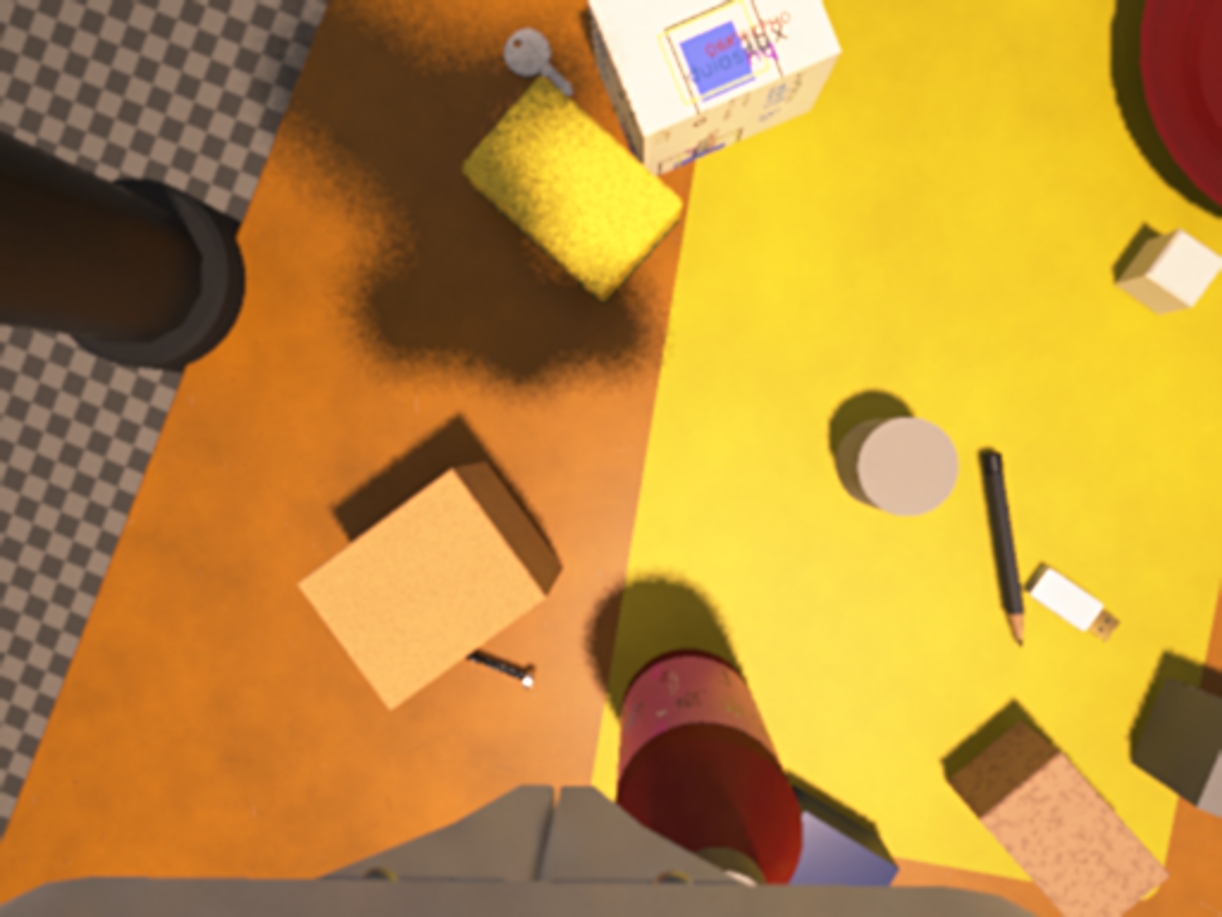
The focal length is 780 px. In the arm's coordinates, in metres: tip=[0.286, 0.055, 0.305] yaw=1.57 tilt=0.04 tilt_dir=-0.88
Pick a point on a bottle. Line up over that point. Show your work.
Bottle: pixel (707, 767)
Going straight down, the gripper lands at: (610, 567)
Offset right in the picture ≈ 0.038 m
Offset up in the picture ≈ -0.045 m
Picture right, in the arm's axes = (cos(yaw), sin(yaw)) = (cos(1.57), sin(1.57)) = (0.001, 1.000)
Picture up, in the arm's axes = (-sin(yaw), cos(yaw)) = (-1.000, 0.001)
Move = offset right * picture right + offset up * picture up = 0.038 * (0.001, 1.000) + (-0.045) * (-1.000, 0.001) = (0.045, 0.038) m
Target = tip + move = (0.286, 0.055) + (0.045, 0.038) = (0.331, 0.093) m
Distance to move = sqrt(0.045^2 + 0.038^2) = 0.059 m
Lined up already (within 0.02 m)? 0.059 >= 0.02, so no
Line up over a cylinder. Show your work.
Cylinder: pixel (898, 464)
Going straight down, the gripper lands at: (610, 567)
Offset right in the picture ≈ 0.126 m
Offset up in the picture ≈ 0.054 m
Picture right, in the arm's axes = (cos(yaw), sin(yaw)) = (cos(1.57), sin(1.57)) = (0.001, 1.000)
Picture up, in the arm's axes = (-sin(yaw), cos(yaw)) = (-1.000, 0.001)
Move = offset right * picture right + offset up * picture up = 0.126 * (0.001, 1.000) + 0.054 * (-1.000, 0.001) = (-0.054, 0.126) m
Target = tip + move = (0.286, 0.055) + (-0.054, 0.126) = (0.232, 0.181) m
Distance to move = sqrt((-0.054)^2 + 0.126^2) = 0.137 m
Lined up already (within 0.02 m)? 0.137 >= 0.02, so no
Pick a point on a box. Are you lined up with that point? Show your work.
Box: pixel (433, 581)
Going straight down, the gripper lands at: (610, 567)
Offset right in the picture ≈ -0.070 m
Offset up in the picture ≈ 0.006 m
Picture right, in the arm's axes = (cos(yaw), sin(yaw)) = (cos(1.57), sin(1.57)) = (0.001, 1.000)
Picture up, in the arm's axes = (-sin(yaw), cos(yaw)) = (-1.000, 0.001)
Move = offset right * picture right + offset up * picture up = -0.070 * (0.001, 1.000) + 0.006 * (-1.000, 0.001) = (-0.006, -0.070) m
Target = tip + move = (0.286, 0.055) + (-0.006, -0.070) = (0.280, -0.015) m
Distance to move = sqrt((-0.006)^2 + (-0.070)^2) = 0.070 m
Lined up (within 0.02 m)? 0.070 >= 0.02, so no
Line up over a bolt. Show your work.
Bolt: pixel (502, 669)
Going straight down, the gripper lands at: (610, 567)
Offset right in the picture ≈ -0.053 m
Offset up in the picture ≈ -0.050 m
Picture right, in the arm's axes = (cos(yaw), sin(yaw)) = (cos(1.57), sin(1.57)) = (0.001, 1.000)
Picture up, in the arm's axes = (-sin(yaw), cos(yaw)) = (-1.000, 0.001)
Move = offset right * picture right + offset up * picture up = -0.053 * (0.001, 1.000) + (-0.050) * (-1.000, 0.001) = (0.050, -0.053) m
Target = tip + move = (0.286, 0.055) + (0.050, -0.053) = (0.336, 0.002) m
Distance to move = sqrt(0.050^2 + (-0.053)^2) = 0.073 m
Lined up already (within 0.02 m)? 0.073 >= 0.02, so no
